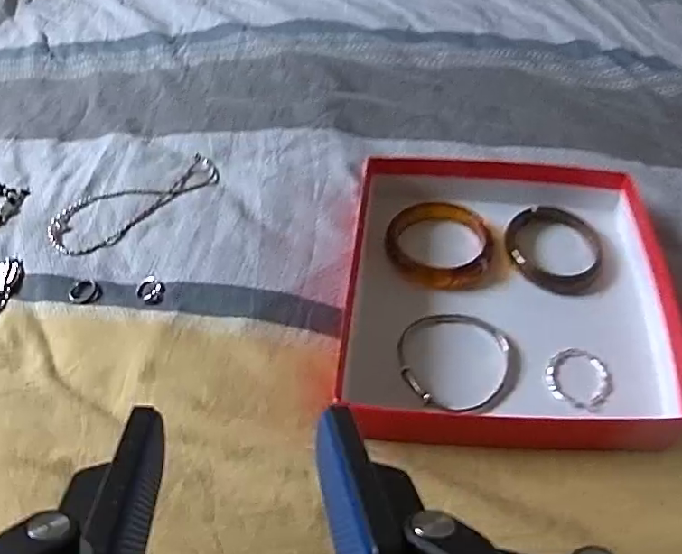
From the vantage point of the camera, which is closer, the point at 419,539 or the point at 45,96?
the point at 419,539

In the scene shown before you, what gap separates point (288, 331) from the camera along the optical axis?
1.085 feet

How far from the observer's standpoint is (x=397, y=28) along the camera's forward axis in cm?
63.2

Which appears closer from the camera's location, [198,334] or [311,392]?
[311,392]

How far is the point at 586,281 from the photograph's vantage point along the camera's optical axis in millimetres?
351

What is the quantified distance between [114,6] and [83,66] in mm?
231

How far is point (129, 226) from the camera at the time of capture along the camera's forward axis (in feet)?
1.307

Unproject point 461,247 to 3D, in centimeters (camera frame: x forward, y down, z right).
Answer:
(38.3, -2.0, 8.5)

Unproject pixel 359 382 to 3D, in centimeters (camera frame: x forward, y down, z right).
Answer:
(31.4, 6.0, 1.2)

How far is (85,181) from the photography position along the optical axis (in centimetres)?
44.1

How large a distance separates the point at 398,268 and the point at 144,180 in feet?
0.737

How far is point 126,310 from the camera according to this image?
0.347 m

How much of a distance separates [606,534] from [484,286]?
177 mm

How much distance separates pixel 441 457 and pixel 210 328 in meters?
0.157

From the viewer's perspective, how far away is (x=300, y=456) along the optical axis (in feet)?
0.896

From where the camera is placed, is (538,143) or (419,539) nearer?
(419,539)

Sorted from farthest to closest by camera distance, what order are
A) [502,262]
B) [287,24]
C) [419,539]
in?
[287,24]
[502,262]
[419,539]

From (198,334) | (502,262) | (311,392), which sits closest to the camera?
(311,392)

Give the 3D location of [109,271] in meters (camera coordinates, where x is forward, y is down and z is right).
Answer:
(0.373, -0.004, -0.165)

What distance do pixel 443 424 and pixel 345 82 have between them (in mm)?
377

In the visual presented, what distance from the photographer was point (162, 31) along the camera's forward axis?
676mm

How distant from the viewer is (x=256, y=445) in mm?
277

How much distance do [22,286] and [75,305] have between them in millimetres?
58
